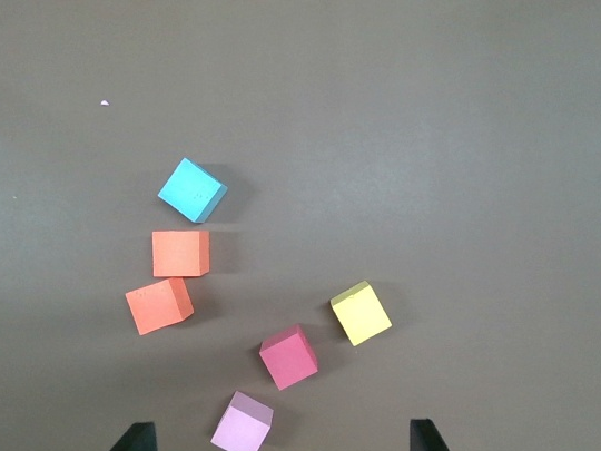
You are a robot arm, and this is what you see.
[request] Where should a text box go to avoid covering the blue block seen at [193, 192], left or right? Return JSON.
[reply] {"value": "right"}
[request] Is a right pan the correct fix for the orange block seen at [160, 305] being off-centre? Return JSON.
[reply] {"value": "no"}
